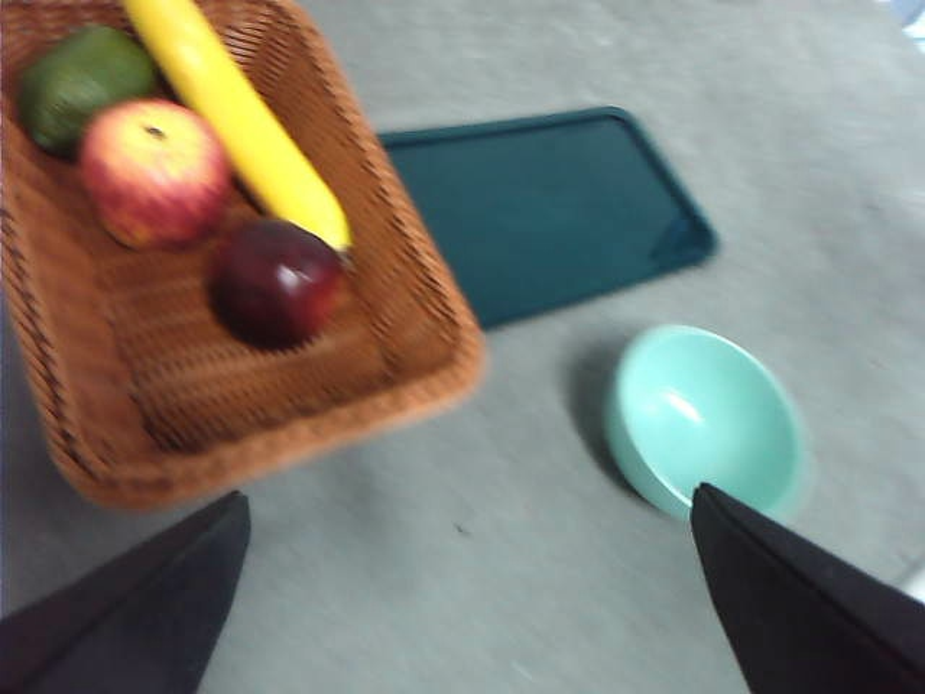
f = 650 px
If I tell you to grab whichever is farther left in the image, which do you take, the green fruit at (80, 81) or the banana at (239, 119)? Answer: The green fruit.
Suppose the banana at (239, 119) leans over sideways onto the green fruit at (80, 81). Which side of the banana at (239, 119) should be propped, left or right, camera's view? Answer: Left.
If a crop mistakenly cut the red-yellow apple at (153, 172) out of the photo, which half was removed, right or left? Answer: Left.
